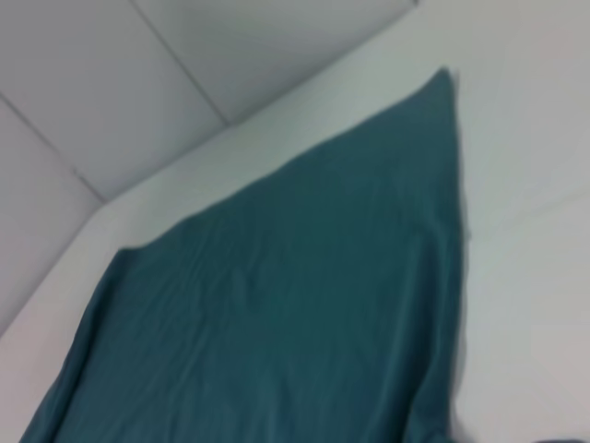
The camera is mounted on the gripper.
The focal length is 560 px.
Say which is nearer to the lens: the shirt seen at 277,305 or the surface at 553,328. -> the surface at 553,328
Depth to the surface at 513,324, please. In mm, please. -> 310 mm
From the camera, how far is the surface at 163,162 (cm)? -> 113.4 cm
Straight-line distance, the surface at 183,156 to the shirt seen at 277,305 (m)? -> 0.700 m
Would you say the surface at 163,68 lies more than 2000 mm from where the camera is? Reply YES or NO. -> NO
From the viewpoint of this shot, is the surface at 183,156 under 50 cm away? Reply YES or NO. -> NO
